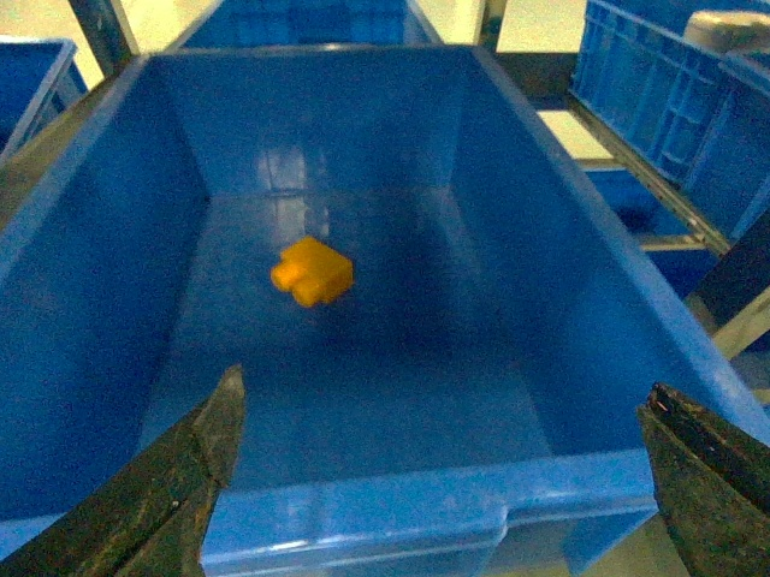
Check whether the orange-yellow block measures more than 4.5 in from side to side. nope
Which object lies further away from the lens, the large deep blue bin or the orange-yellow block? orange-yellow block
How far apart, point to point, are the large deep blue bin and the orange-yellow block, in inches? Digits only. 12.5
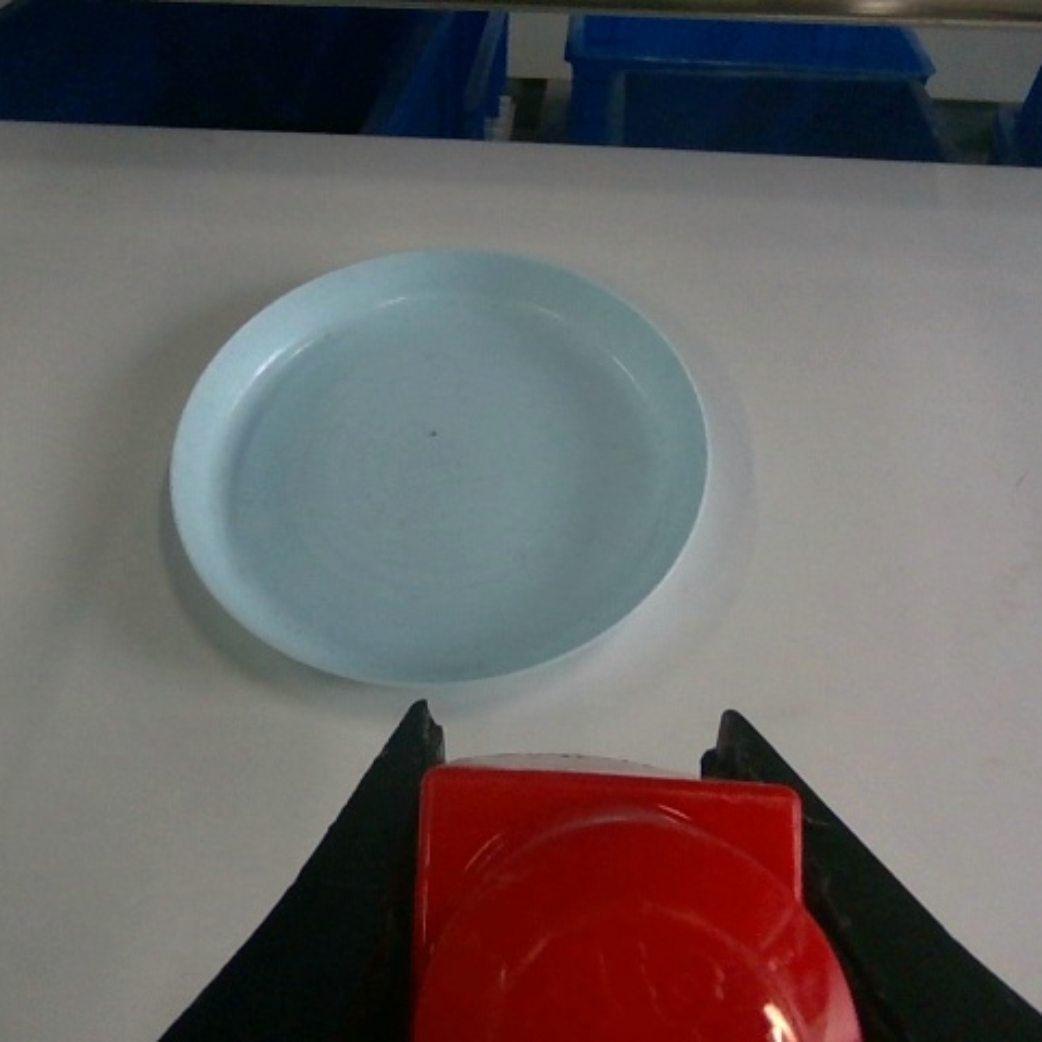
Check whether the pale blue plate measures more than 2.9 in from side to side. yep
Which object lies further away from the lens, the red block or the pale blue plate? pale blue plate
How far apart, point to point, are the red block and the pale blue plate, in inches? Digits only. 10.1
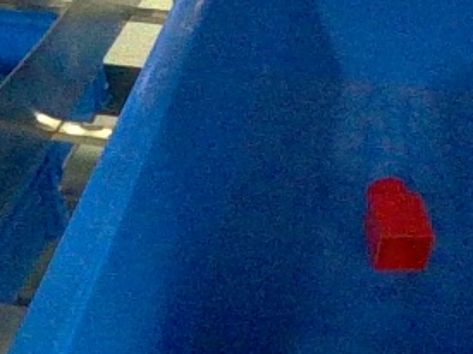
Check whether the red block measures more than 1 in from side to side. yep
